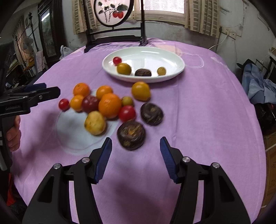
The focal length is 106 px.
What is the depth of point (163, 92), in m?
0.234
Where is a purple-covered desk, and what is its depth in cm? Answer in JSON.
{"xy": [207, 120], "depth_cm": 17.5}
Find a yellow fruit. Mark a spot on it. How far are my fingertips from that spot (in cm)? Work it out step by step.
Where the fingertips would meet: pixel (137, 141), depth ≈ 12.9 cm
Yellow fruit: pixel (95, 122), depth ≈ 15.8 cm
Forward = object depth − fingertip depth = 15.8 − 12.9 = 2.9 cm
Right of the fingertips ≈ -6.6 cm
Down from the fingertips ≈ -2.0 cm
Total distance = √(forward² + right² + down²) = √(2.9² + (-6.6)² + (-2.0)²) = 7.5 cm
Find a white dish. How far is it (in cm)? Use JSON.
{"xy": [179, 64], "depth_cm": 29.7}
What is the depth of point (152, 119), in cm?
17.2
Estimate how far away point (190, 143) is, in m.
0.152
